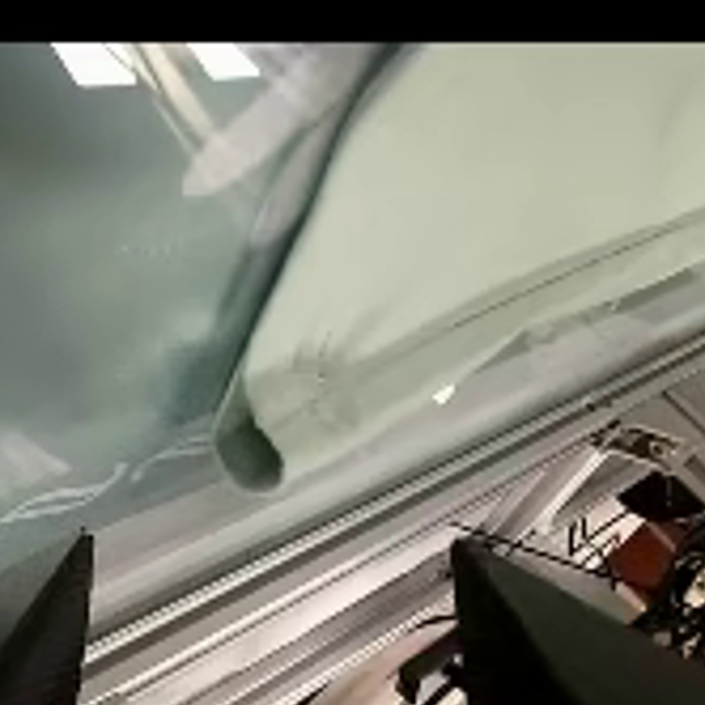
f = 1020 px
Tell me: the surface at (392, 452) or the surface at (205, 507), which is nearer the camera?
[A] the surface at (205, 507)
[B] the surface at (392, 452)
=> [A]
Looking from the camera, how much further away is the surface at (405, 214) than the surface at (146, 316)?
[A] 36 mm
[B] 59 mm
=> [A]
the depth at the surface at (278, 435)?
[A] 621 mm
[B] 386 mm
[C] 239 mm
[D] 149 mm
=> [C]
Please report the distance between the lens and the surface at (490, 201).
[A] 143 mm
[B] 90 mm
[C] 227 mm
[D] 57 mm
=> [C]
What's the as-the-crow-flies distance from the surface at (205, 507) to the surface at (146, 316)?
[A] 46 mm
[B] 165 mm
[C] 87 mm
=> [C]
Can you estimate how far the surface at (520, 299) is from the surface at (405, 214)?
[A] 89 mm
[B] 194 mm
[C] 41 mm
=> [A]
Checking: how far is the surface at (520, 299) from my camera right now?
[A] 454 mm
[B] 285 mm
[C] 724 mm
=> [B]
